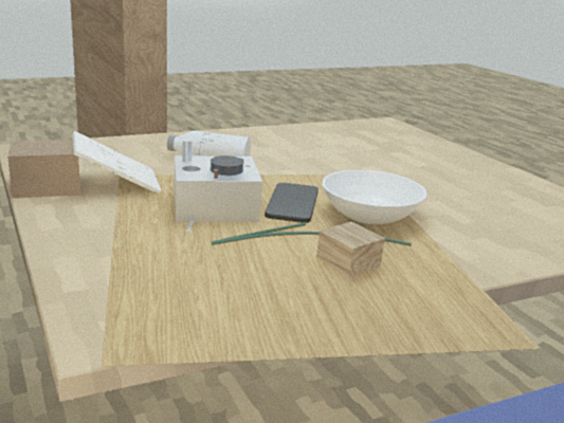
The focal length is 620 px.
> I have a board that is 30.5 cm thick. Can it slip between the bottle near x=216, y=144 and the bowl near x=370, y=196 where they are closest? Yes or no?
No.
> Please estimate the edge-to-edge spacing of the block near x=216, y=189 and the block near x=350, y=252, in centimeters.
13.0
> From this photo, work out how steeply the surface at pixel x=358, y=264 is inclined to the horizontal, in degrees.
90
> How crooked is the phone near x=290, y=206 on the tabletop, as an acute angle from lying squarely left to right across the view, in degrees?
82
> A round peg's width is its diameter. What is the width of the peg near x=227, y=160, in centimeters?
5.0
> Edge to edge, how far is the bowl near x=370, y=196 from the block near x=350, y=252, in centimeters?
5.6
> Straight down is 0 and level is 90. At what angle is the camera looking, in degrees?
68
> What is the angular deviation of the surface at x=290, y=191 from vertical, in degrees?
90
